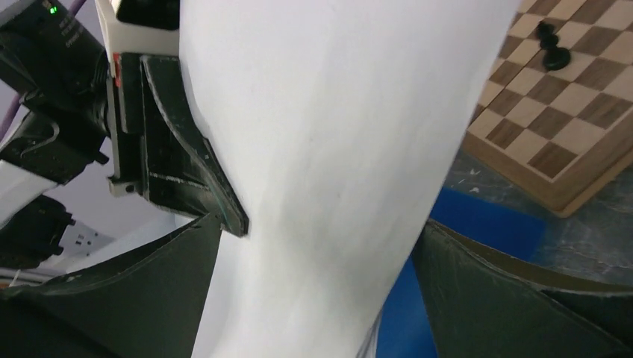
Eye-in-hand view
The left/right gap between the gripper fingers and the blue cover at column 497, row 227 measures 8.0 inches right.
Straight-line range from the fingertips to the white paper at column 313, row 154: 1.2 inches.
The approach depth from the fingertips to the blue cover is about 4.1 inches.
